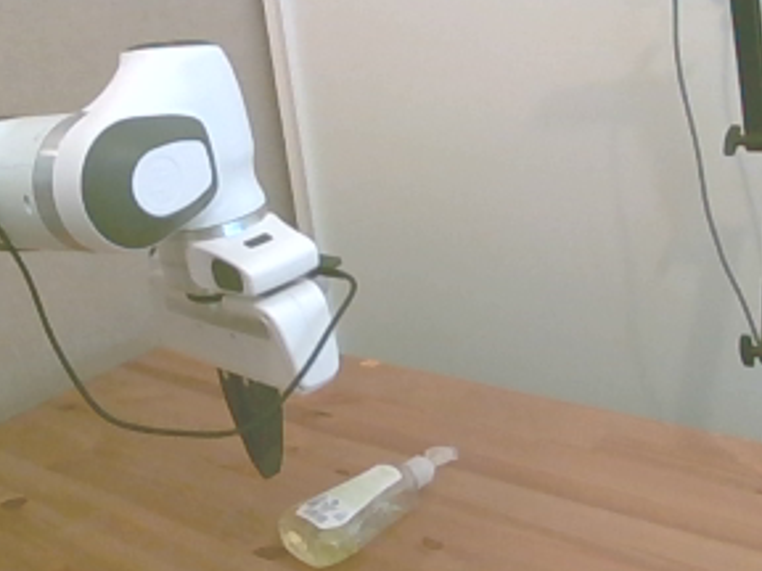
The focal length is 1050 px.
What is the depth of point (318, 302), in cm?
74.0
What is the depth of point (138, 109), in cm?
68.8
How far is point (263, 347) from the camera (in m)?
0.754
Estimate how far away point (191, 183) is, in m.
0.694
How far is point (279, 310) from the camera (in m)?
0.721
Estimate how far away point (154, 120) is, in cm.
68.3
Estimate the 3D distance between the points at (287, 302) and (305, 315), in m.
0.017
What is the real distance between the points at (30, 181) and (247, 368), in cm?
21.5
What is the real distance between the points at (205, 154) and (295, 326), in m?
0.134
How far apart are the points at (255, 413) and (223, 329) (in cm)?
7.4
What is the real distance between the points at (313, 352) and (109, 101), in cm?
22.1
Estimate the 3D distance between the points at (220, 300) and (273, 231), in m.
0.065
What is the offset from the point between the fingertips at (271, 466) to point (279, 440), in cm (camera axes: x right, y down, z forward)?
0.7, -2.4, -1.1
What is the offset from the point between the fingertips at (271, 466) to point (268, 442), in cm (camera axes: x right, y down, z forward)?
-0.1, -2.3, -1.9
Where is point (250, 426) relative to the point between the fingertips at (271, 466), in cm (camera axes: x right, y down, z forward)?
-1.5, -3.6, -2.0
